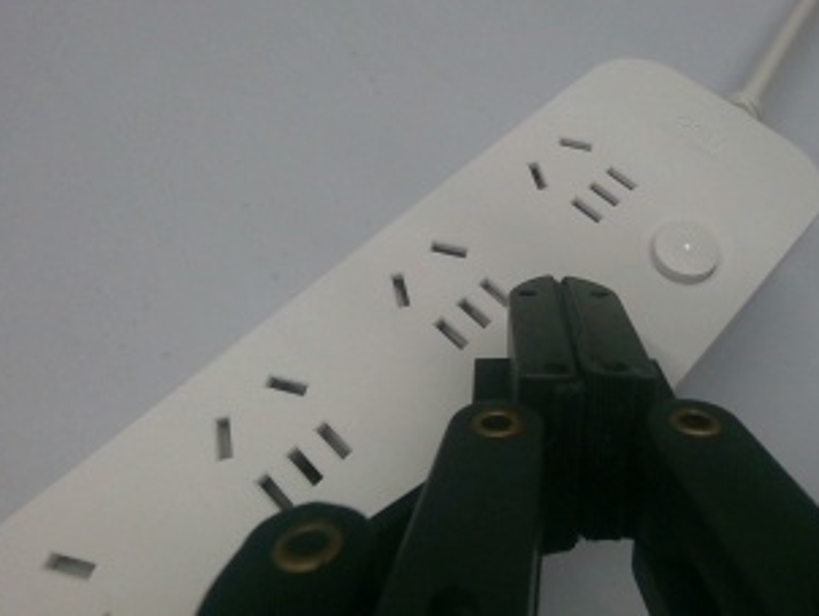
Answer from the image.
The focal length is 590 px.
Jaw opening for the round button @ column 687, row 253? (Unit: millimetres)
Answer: 14 mm
